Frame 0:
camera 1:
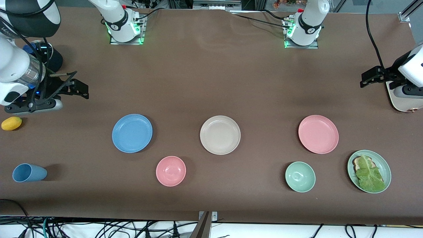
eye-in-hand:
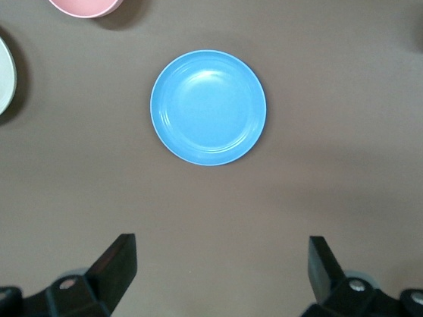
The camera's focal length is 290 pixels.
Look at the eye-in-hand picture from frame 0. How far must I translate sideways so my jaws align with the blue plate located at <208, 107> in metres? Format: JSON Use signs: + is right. {"right_m": -0.049}
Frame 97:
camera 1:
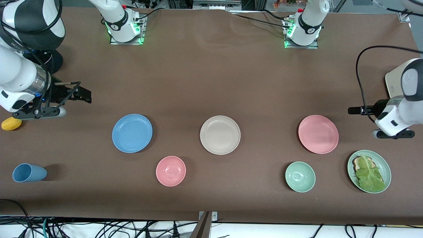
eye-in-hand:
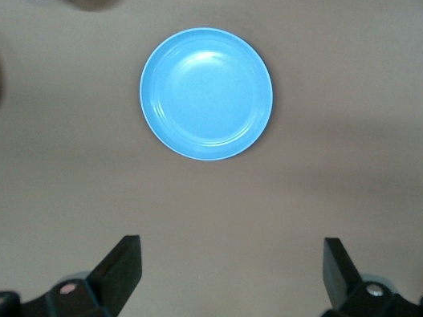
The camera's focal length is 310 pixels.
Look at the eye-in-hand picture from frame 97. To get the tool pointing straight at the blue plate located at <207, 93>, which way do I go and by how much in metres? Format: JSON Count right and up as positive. {"right_m": -0.061, "up_m": 0.082}
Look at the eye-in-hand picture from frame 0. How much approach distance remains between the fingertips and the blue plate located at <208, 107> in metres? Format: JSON {"value_m": 0.368}
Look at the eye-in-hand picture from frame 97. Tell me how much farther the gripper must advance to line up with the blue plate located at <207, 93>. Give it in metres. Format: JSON {"value_m": 0.331}
